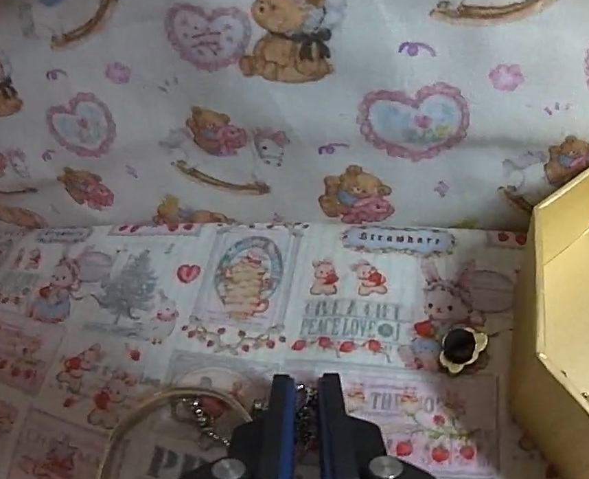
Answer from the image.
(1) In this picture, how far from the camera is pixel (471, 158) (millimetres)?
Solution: 137 mm
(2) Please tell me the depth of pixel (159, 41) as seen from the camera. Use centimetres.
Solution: 12.3 cm
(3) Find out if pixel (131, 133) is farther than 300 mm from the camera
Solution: no
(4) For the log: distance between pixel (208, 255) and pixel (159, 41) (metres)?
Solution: 0.090 m
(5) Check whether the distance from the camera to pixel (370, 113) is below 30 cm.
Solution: yes
